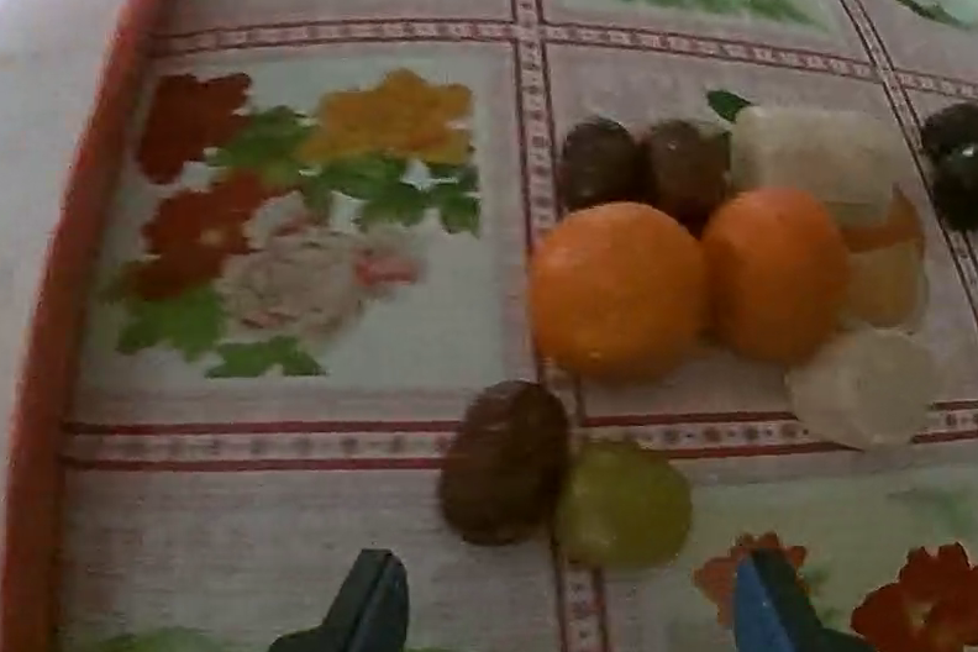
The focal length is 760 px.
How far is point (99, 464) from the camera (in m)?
0.13
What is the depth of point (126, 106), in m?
0.15
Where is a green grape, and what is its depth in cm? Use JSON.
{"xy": [622, 504], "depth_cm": 13.0}
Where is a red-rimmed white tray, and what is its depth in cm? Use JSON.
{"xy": [85, 208], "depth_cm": 13.5}
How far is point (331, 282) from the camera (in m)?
0.16
